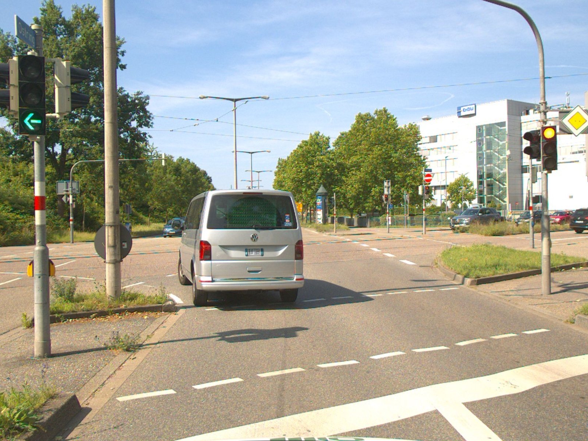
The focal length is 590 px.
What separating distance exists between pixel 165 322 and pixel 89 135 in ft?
160

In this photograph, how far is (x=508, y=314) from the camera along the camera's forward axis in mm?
9590

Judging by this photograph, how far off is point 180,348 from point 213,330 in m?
1.22

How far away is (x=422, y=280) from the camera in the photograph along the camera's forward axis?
14.3 m

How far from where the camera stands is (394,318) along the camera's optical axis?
913cm

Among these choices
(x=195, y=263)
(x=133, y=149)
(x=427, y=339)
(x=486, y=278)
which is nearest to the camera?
(x=427, y=339)

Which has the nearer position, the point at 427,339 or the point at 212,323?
the point at 427,339

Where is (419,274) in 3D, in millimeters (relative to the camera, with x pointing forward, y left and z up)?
(15629, -3286, -1350)

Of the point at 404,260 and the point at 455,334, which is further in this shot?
the point at 404,260

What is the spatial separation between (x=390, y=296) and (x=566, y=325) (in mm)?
3583

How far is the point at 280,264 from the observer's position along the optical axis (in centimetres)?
966

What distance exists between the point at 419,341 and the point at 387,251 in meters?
16.7

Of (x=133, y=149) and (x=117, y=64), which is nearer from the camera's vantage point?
(x=117, y=64)

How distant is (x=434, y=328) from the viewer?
27.5 ft

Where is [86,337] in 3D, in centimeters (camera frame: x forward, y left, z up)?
(768, 270, -145)

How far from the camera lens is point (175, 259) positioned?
2175 cm

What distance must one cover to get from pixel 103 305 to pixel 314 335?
3501 mm

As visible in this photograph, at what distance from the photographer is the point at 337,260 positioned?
66.5 ft

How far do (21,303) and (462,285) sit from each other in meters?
9.24

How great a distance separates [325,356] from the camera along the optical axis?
260 inches

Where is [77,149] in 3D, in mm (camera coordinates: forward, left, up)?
(51471, 18916, 5929)

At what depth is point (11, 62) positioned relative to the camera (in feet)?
20.7

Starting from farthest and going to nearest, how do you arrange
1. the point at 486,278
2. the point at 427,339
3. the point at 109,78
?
the point at 486,278 > the point at 109,78 > the point at 427,339
